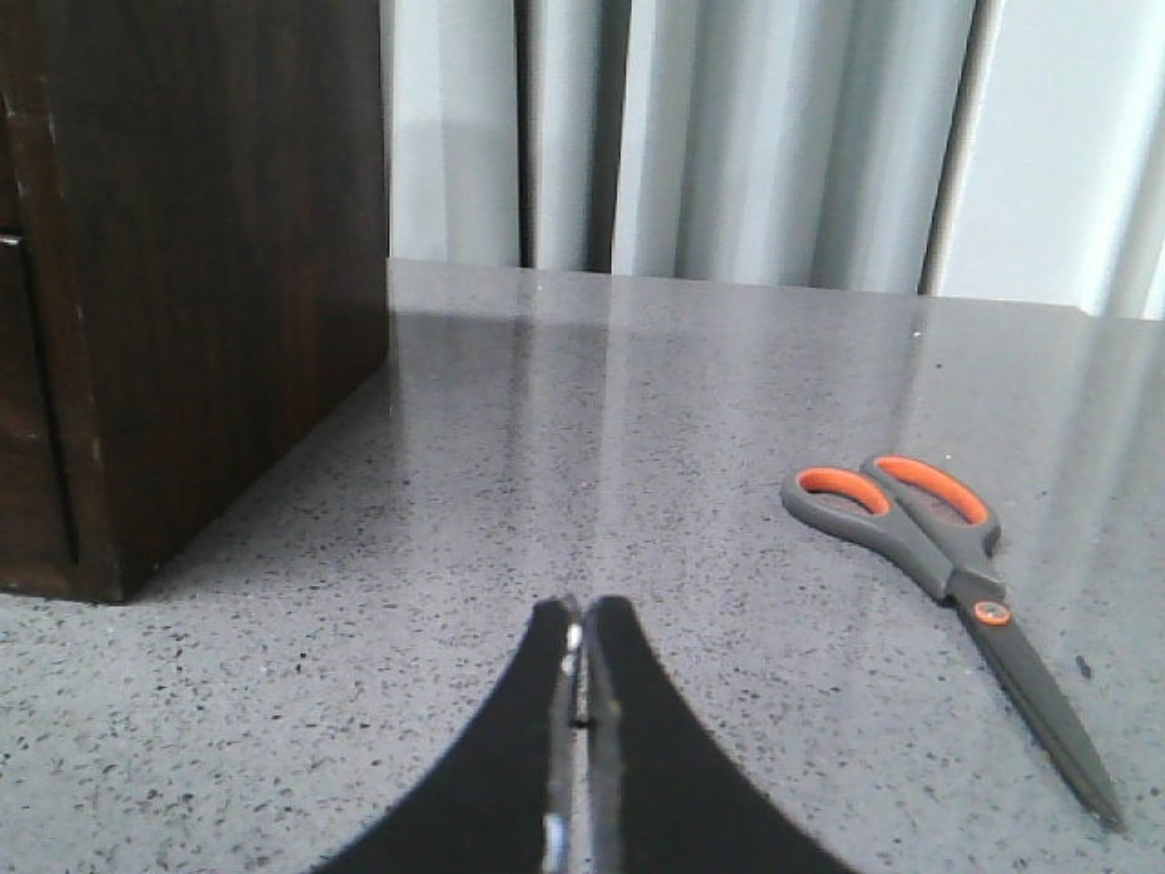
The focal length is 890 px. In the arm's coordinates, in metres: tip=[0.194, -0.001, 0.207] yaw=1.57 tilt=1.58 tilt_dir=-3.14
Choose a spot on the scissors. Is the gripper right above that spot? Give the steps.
Scissors: at (887, 514)
Where the gripper would land: below the picture
Error right in the picture ≈ 0.116 m
Error up in the picture ≈ 0.211 m
Picture right, in the arm's axes = (cos(yaw), sin(yaw)) = (cos(1.57), sin(1.57)) = (0.001, 1.000)
Picture up, in the arm's axes = (-sin(yaw), cos(yaw)) = (-1.000, 0.001)
Move = error right × picture right + error up × picture up = 0.116 × (0.001, 1.000) + 0.211 × (-1.000, 0.001) = (-0.211, 0.116) m
New position = tip + move = (0.194, -0.001) + (-0.211, 0.116) = (-0.017, 0.115) m
Length of the move = √((-0.211)² + 0.116²) = 0.241 m
Lined up (within 0.02 m)? 0.241 ≥ 0.02, so no
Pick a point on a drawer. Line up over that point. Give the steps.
Drawer: at (33, 532)
Where the gripper would land: below the picture
Error right in the picture ≈ -0.166 m
Error up in the picture ≈ 0.145 m
Picture right, in the arm's axes = (cos(yaw), sin(yaw)) = (cos(1.57), sin(1.57)) = (0.001, 1.000)
Picture up, in the arm's axes = (-sin(yaw), cos(yaw)) = (-1.000, 0.001)
Move = error right × picture right + error up × picture up = -0.166 × (0.001, 1.000) + 0.145 × (-1.000, 0.001) = (-0.145, -0.166) m
New position = tip + move = (0.194, -0.001) + (-0.145, -0.166) = (0.049, -0.167) m
Length of the move = √((-0.145)² + (-0.166)²) = 0.220 m
Lined up already (within 0.02 m)? 0.220 ≥ 0.02, so no
